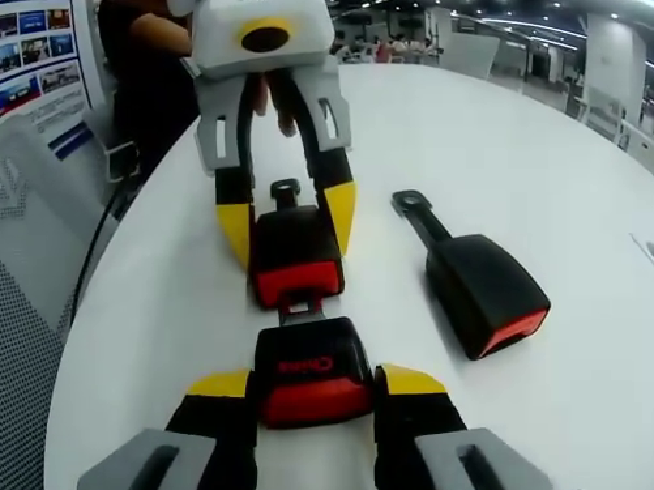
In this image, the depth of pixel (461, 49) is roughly 45 in.
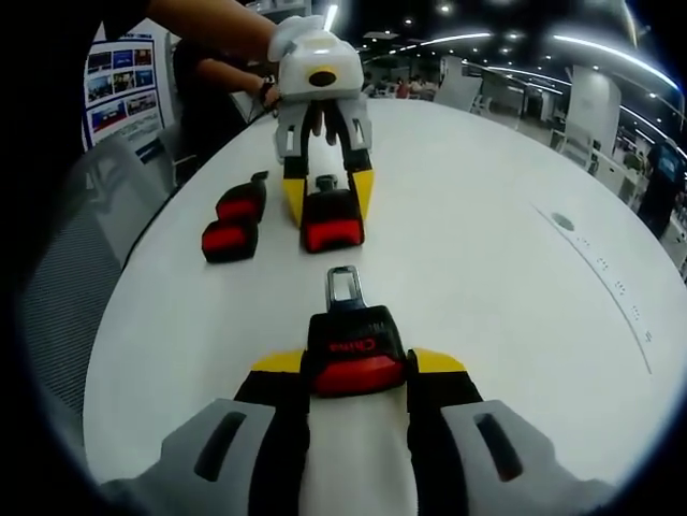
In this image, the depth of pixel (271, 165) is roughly 15 in.
